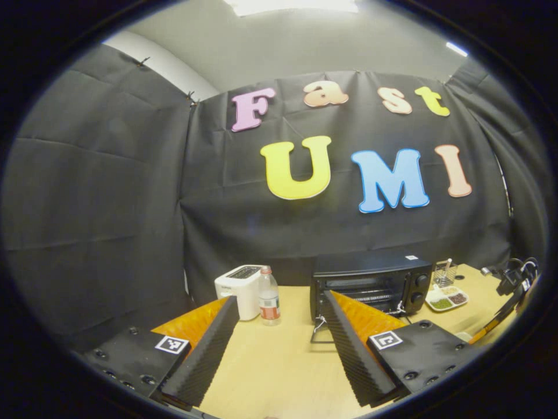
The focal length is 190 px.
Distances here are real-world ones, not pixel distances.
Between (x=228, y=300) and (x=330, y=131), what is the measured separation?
3.225 ft

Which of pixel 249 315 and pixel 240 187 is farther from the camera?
pixel 240 187

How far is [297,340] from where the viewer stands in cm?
41.9

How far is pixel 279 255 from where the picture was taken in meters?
0.871

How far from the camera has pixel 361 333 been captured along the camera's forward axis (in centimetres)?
7.4

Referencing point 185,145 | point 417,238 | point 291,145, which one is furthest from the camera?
point 185,145

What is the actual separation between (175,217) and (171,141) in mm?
536

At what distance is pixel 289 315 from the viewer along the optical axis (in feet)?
1.885

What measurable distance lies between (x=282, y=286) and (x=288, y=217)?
0.394 metres

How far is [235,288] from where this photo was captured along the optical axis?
522mm

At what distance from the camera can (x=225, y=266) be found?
94.2 centimetres

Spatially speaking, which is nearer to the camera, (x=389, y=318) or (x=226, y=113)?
(x=389, y=318)

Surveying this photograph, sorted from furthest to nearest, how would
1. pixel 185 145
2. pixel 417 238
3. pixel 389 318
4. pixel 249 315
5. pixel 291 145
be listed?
pixel 185 145 > pixel 291 145 > pixel 417 238 > pixel 249 315 > pixel 389 318

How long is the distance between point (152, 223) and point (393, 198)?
1.170m

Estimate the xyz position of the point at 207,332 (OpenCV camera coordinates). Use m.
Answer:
(-0.041, 0.082, 0.081)

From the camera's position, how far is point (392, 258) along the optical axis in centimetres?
51.1

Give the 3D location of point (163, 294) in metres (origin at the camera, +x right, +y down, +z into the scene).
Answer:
(-0.585, 0.487, 0.721)

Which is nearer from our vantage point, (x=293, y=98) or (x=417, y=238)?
(x=417, y=238)

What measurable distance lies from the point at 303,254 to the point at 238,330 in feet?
1.601

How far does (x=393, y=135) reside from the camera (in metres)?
0.785

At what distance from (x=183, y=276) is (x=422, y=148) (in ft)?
5.065

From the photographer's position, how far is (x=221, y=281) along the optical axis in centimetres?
54.5

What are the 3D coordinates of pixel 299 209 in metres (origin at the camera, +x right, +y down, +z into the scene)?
(0.096, -0.002, 0.861)
